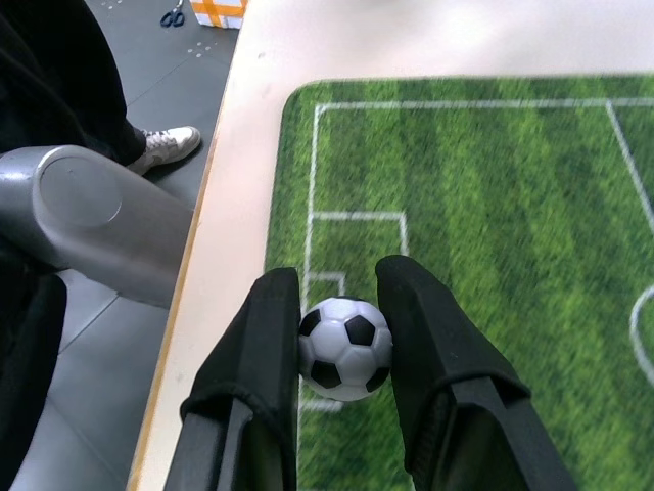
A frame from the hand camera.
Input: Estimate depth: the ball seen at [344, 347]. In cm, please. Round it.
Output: 8 centimetres.
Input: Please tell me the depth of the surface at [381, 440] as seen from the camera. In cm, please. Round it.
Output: 11 centimetres.
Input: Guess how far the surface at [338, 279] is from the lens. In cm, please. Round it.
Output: 13 centimetres.
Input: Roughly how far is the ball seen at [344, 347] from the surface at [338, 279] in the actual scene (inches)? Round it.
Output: 2 inches.
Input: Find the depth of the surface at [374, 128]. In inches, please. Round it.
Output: 6 inches.
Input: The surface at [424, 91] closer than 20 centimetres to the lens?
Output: Yes.
